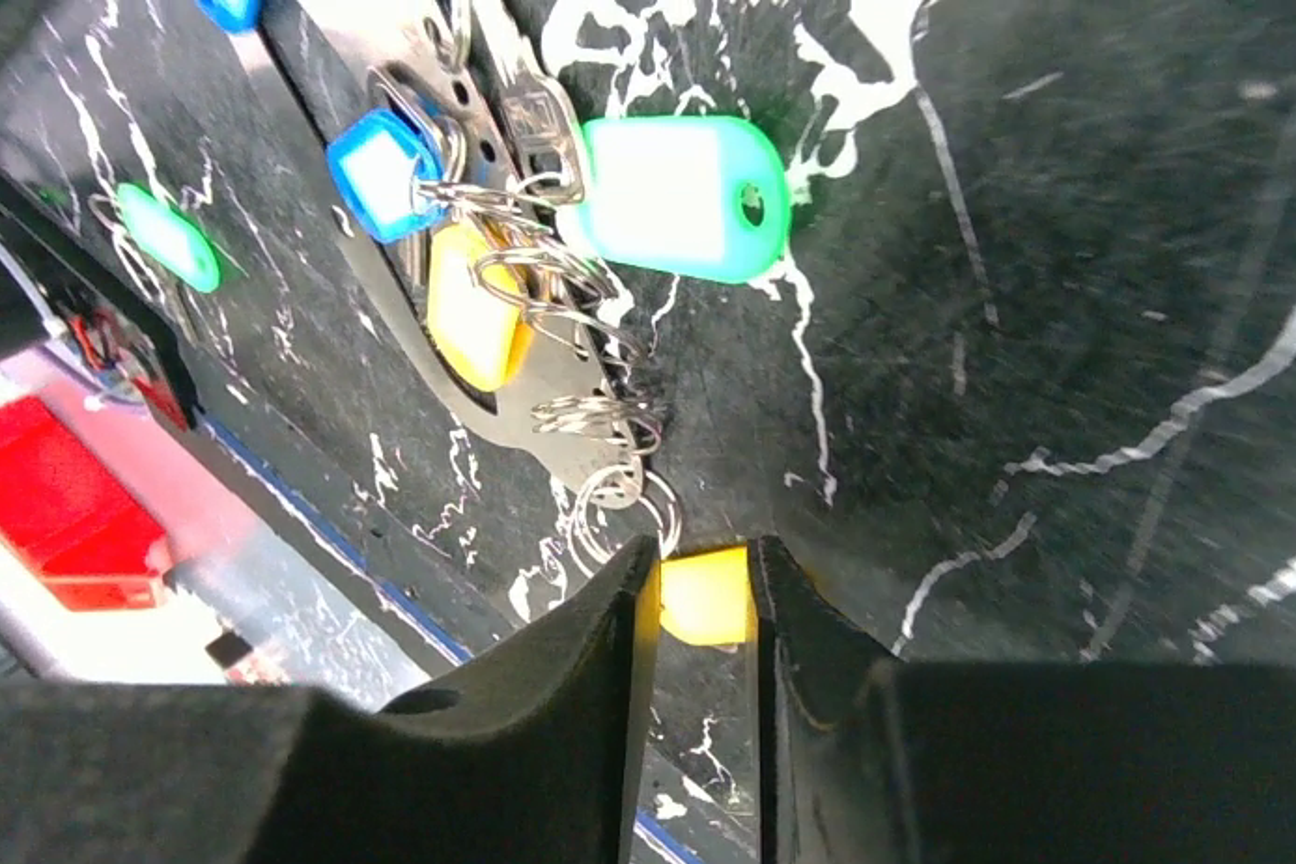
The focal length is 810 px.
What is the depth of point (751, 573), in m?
0.152
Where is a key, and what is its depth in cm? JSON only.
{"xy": [533, 101], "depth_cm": 13.1}
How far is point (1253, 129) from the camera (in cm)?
7.9
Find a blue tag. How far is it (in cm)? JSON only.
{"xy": [380, 153], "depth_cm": 15.4}
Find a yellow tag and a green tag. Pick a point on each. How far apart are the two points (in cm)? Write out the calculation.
Yellow tag: pixel (478, 331), depth ≈ 17.2 cm
Green tag: pixel (688, 209), depth ≈ 11.7 cm
Offset in the image plane ≈ 4.9 cm
Depth offset = 17.2 − 11.7 = 5.5 cm
Distance = √(offset in the image plane² + depth offset²) = √(4.9² + 5.5²) = 7.4 cm
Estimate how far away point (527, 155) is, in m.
0.139
